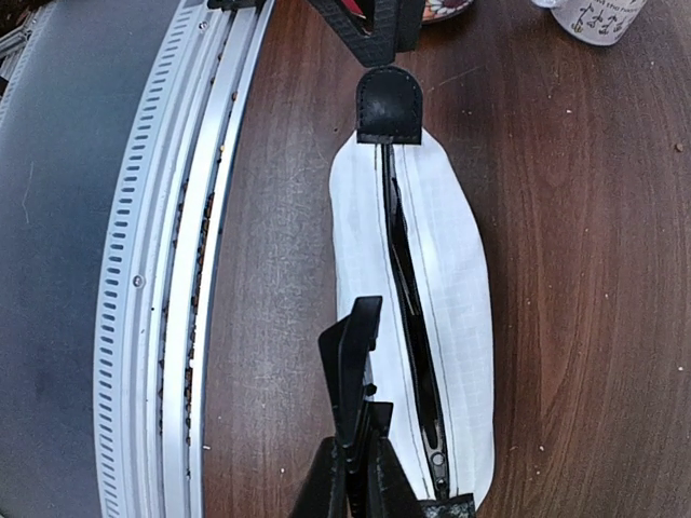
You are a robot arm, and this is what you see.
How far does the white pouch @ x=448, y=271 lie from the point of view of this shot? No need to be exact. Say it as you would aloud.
One hundred sixty-four millimetres.

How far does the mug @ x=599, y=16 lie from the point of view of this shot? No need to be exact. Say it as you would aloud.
Two hundred twenty-eight millimetres.

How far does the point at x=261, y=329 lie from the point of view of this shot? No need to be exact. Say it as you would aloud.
Two hundred seventy-three millimetres.

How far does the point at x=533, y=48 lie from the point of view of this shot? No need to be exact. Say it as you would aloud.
Two hundred seventy-eight millimetres.

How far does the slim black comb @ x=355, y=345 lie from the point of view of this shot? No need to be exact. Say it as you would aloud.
Ninety-eight millimetres.

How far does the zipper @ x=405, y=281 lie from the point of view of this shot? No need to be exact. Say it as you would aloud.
One hundred sixty-two millimetres.

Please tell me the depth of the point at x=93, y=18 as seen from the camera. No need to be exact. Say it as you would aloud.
Three hundred sixty-four millimetres.

